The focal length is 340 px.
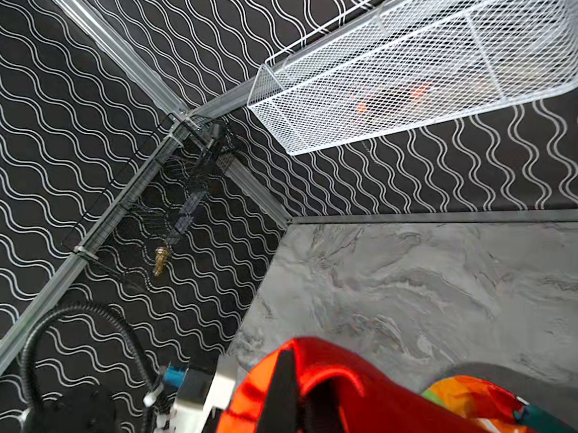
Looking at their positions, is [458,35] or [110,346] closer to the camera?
[458,35]

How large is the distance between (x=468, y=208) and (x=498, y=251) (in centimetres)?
12.1

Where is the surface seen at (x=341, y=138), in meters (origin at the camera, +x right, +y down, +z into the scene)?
(0.073, -0.104, 0.459)

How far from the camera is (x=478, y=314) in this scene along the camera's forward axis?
0.526 m

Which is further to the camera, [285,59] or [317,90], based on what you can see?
[285,59]

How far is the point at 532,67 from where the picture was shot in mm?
274

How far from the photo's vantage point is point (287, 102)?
1.517 ft

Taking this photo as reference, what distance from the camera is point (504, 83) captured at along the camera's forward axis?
295 mm

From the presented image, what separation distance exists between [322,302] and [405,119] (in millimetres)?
457

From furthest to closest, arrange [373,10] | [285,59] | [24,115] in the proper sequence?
[24,115] > [285,59] > [373,10]

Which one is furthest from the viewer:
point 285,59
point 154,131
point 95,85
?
point 154,131

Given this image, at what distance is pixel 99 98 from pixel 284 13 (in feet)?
1.501

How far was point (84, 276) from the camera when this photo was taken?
0.706m

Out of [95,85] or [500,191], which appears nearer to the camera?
[500,191]

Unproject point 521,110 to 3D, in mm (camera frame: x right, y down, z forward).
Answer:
(329, -142, 454)

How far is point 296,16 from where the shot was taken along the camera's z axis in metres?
0.495

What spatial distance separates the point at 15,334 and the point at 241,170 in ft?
1.825

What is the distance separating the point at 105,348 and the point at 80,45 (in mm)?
595

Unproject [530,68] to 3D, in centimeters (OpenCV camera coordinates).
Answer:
(21.0, -12.1, 27.5)

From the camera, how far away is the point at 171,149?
31.67 inches

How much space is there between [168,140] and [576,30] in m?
0.753

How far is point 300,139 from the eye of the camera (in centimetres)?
50.7

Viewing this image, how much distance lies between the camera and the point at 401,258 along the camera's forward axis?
675mm
